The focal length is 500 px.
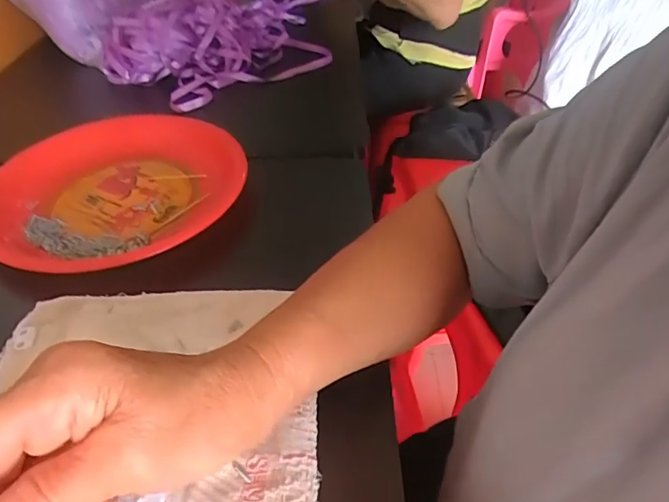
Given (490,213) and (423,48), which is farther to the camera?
(423,48)

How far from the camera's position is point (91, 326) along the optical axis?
352mm

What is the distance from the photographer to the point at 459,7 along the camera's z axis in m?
1.034

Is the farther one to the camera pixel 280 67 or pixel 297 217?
pixel 280 67

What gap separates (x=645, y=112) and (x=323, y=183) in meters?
0.333

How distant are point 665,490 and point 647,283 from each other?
0.078 metres

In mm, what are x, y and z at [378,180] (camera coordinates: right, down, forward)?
(99, -158, 1123)

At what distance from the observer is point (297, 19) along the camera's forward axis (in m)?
0.796

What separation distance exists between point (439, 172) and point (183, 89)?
58.2 cm

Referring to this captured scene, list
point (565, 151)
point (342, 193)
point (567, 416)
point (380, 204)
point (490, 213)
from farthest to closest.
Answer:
point (380, 204) > point (342, 193) > point (490, 213) > point (565, 151) > point (567, 416)

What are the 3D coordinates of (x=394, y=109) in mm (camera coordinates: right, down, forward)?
(137, -318, 1131)

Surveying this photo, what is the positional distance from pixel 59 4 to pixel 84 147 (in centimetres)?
28.4

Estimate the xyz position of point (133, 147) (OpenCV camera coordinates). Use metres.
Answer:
(-0.200, -0.104, 0.512)

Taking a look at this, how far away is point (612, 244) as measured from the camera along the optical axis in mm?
229

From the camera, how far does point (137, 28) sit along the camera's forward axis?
0.625 m

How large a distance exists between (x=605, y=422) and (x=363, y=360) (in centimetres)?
13.1

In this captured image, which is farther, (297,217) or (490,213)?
(297,217)

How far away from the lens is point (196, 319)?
0.354m

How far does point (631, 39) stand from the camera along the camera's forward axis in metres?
1.333

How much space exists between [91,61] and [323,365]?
62.4 cm

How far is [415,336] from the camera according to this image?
1.039 ft

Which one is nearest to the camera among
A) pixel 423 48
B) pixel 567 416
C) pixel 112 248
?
pixel 567 416

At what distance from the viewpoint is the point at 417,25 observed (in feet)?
3.421
